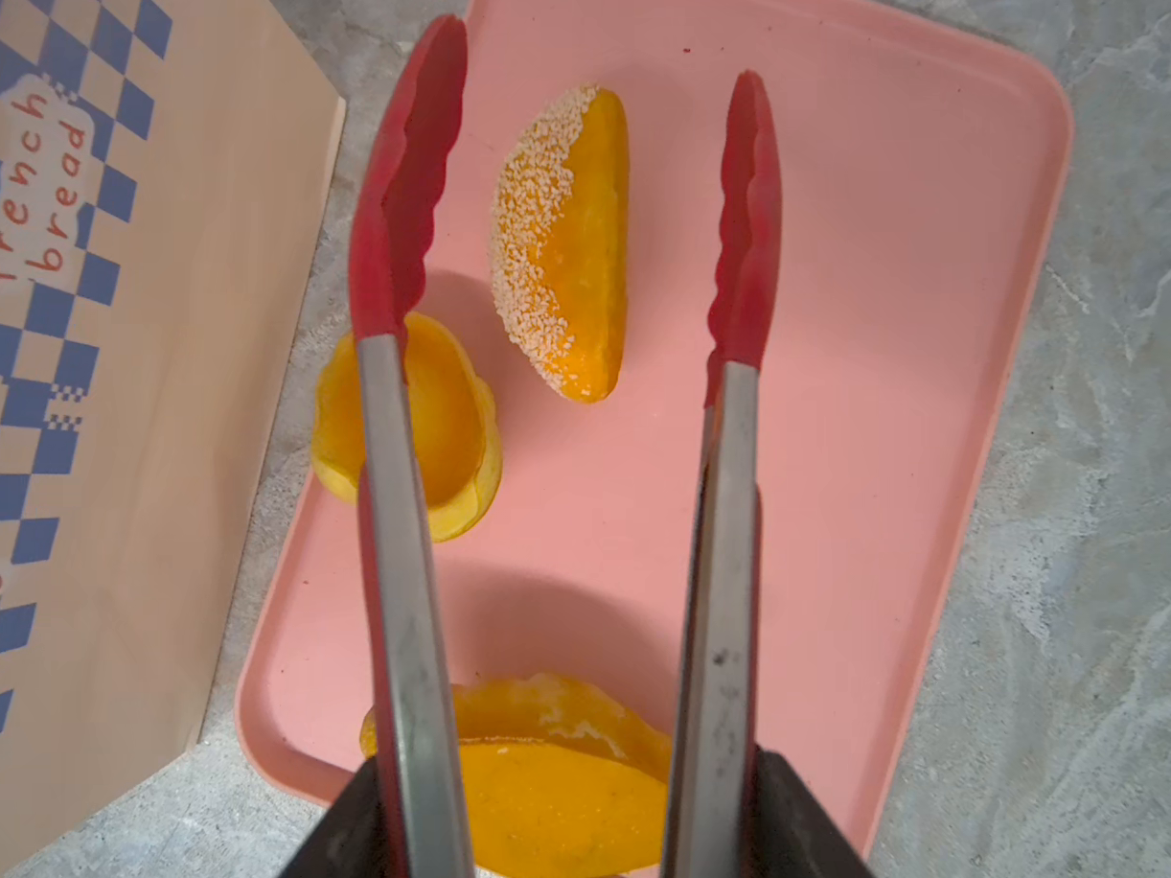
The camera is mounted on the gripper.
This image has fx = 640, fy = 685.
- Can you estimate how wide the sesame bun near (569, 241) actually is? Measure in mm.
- Just about 49 mm.
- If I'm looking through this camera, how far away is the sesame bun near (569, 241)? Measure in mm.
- 228 mm.
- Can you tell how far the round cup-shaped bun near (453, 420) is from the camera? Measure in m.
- 0.234 m or so.
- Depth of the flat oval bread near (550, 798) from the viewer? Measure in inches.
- Estimated at 8.9 in.
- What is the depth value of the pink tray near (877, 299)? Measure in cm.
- The pink tray near (877, 299) sits about 28.4 cm away.
